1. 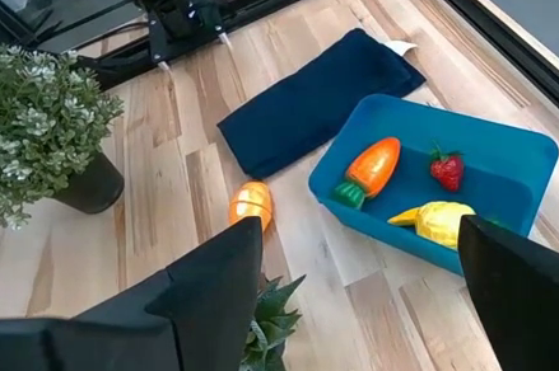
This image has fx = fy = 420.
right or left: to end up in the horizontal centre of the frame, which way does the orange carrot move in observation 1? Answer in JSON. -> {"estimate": "left"}
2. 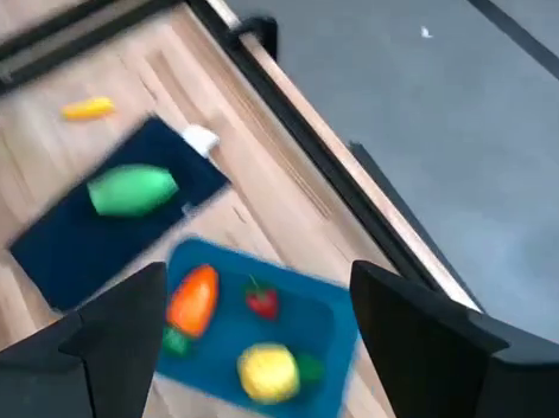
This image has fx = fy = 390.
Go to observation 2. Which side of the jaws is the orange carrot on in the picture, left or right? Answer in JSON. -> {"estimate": "left"}
